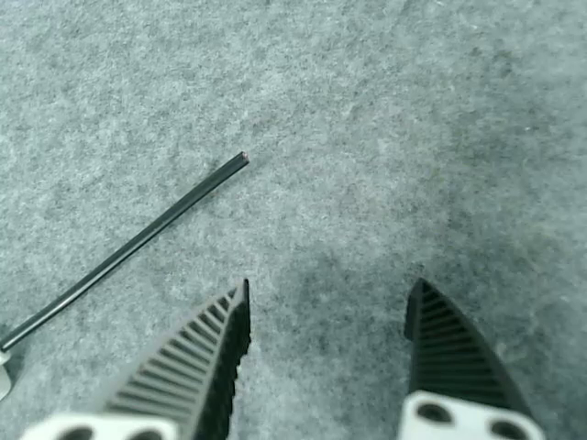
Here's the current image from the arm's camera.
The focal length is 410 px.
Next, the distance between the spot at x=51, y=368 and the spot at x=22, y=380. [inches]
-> 0.6 inches
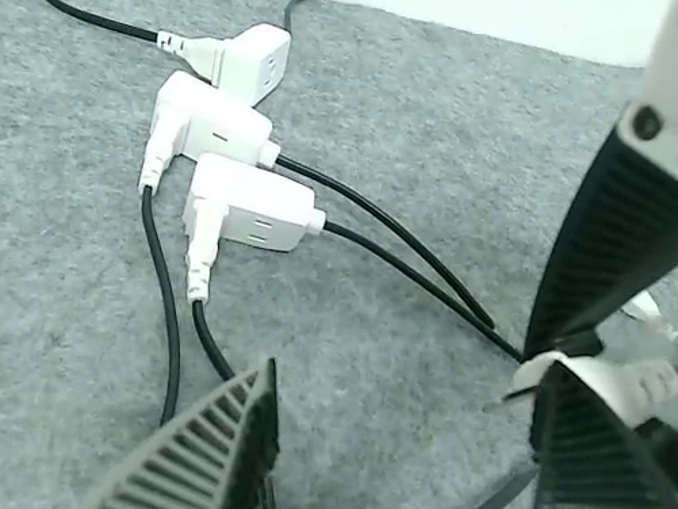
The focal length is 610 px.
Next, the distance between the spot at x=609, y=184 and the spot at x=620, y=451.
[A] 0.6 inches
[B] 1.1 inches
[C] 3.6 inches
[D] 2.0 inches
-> D
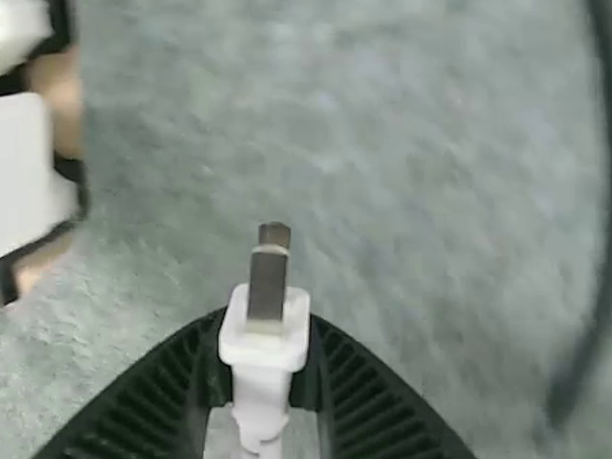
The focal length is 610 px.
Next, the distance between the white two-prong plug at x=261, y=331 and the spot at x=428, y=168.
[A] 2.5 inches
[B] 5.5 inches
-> A
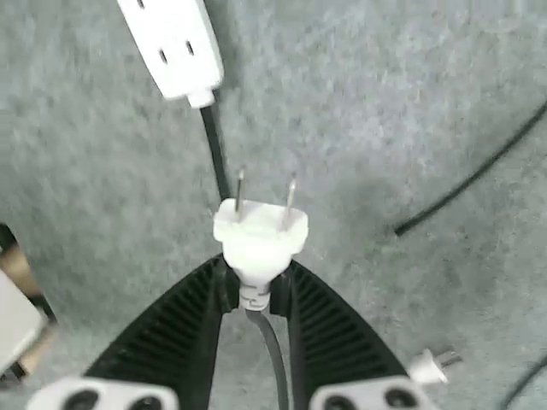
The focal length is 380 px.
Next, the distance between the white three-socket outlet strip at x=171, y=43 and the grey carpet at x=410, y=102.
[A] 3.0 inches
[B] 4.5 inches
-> B
